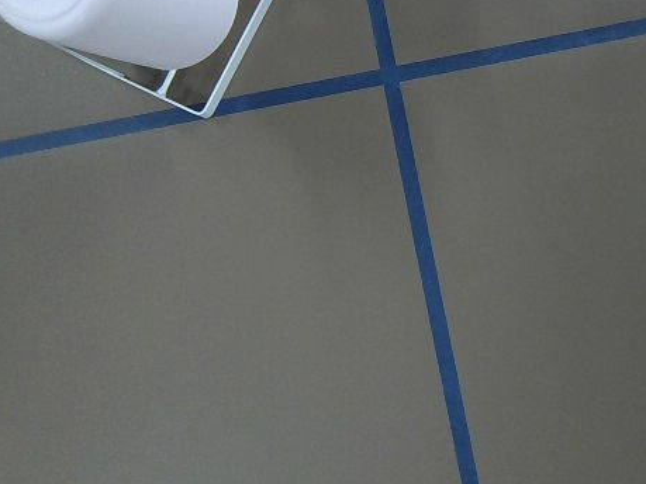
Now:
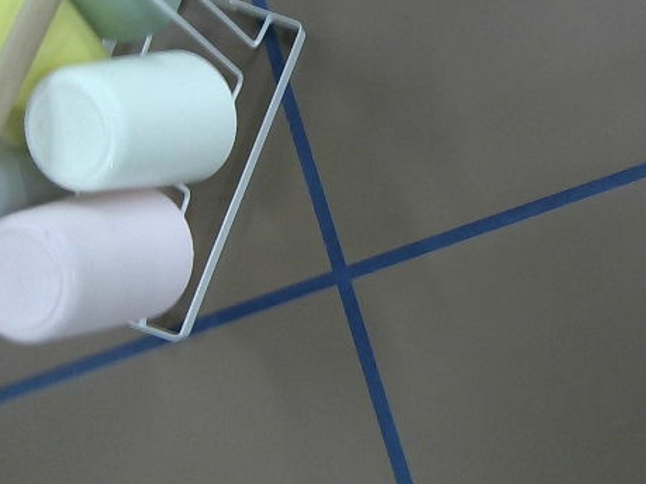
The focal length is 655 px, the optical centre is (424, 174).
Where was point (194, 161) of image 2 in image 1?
out of view
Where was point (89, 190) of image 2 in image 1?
out of view
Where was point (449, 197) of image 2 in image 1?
[521, 6]
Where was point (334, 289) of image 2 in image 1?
[380, 89]
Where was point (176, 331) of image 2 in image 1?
[198, 109]
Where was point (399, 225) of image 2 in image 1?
[460, 29]
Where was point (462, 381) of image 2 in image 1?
[507, 207]
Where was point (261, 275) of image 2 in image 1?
[299, 62]
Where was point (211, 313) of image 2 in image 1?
[240, 96]
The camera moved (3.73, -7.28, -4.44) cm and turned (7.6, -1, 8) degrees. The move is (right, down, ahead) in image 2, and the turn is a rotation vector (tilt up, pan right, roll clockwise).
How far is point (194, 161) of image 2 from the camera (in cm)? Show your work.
Match in image 1: out of view, so can't triangulate
Estimated depth ≈ 35.3 cm
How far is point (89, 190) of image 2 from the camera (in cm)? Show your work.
Match in image 1: out of view, so can't triangulate
Estimated depth ≈ 31.2 cm
